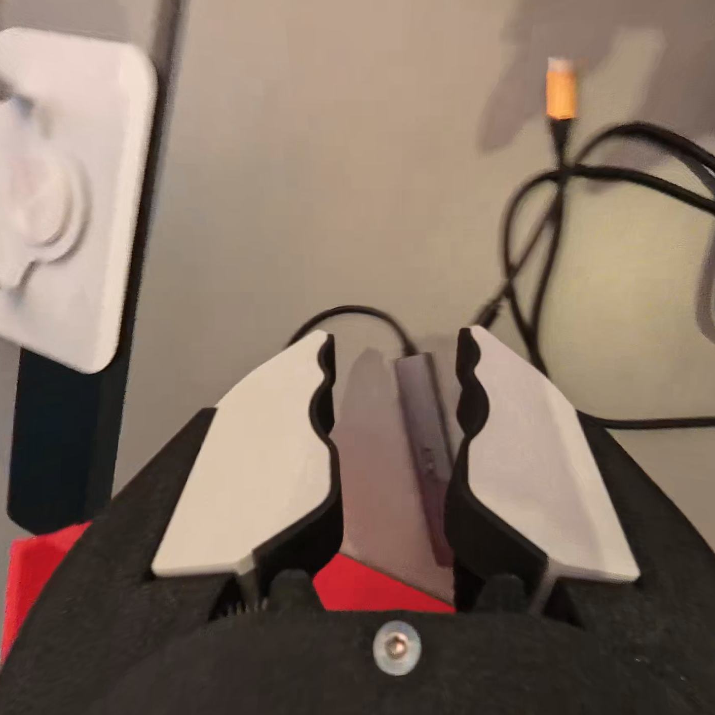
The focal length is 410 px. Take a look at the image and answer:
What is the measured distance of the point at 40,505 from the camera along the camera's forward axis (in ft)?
1.259

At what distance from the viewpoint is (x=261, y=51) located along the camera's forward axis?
0.827ft

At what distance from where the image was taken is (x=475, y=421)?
0.094m

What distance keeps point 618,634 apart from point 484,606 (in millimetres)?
18

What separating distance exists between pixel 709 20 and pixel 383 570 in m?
0.321

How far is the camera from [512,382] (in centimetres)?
9.8

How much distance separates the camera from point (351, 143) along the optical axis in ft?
0.766

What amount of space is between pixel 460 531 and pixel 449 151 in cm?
20.0

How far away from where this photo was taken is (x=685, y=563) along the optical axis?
0.186ft

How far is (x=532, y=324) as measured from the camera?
196 mm

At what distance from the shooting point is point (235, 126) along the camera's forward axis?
0.265 metres

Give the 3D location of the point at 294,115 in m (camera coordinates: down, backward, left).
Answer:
(-0.141, -0.247, 0.033)

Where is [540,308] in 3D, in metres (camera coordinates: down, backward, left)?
(-0.024, -0.193, -0.093)

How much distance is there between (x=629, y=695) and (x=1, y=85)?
1.408ft

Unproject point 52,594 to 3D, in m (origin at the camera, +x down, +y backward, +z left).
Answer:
(0.034, -0.063, 0.042)

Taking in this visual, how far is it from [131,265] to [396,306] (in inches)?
7.98

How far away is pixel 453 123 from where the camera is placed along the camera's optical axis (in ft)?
0.685
